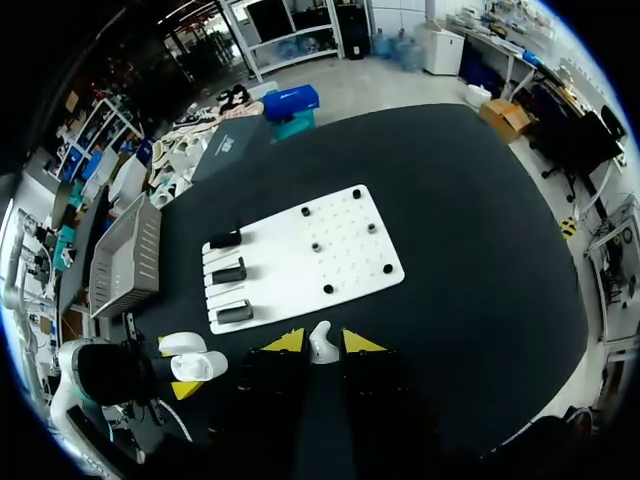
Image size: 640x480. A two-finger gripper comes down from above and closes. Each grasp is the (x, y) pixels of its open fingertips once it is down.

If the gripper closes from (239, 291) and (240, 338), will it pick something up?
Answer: Yes

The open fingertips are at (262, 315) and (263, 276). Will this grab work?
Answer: No

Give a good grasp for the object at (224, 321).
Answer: [[238, 301], [243, 329]]

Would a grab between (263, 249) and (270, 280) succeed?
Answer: No

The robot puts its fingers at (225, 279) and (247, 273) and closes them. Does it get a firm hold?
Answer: No

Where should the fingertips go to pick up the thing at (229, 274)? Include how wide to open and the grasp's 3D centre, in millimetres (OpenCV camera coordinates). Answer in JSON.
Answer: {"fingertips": [[233, 264], [238, 289]], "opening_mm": 41, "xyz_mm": [-133, 38, 296]}

